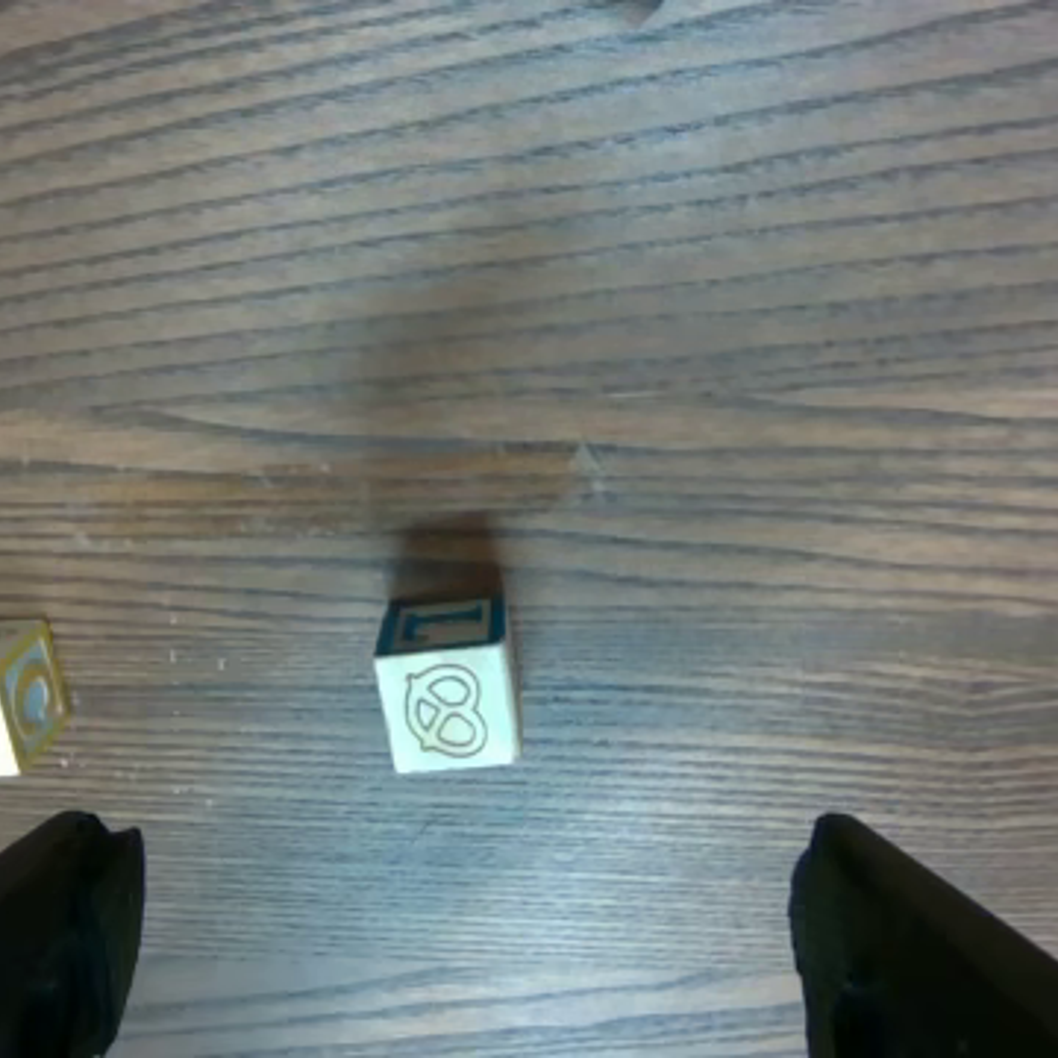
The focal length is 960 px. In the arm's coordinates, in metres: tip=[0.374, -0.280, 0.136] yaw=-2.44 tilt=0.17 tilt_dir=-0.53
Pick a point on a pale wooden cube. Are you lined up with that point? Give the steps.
Pale wooden cube: at (445, 642)
Spot straight below the gripper: (462, 501)
Offset right in the image: about -0.002 m
Offset up in the image: about -0.026 m
Image right, in the arm's axes = (cos(yaw), sin(yaw)) = (cos(-2.44), sin(-2.44)) = (-0.764, -0.645)
Image up, in the arm's axes = (-sin(yaw), cos(yaw)) = (0.645, -0.764)
Move = offset right * image right + offset up * image up = -0.002 * (-0.764, -0.645) + (-0.026) * (0.645, -0.764) = (-0.015, 0.021) m
Target = tip + move = (0.374, -0.280) + (-0.015, 0.021) = (0.359, -0.259) m
Distance to move = sqrt((-0.015)^2 + 0.021^2) = 0.026 m
Lined up (within 0.02 m)? 0.026 >= 0.02, so no
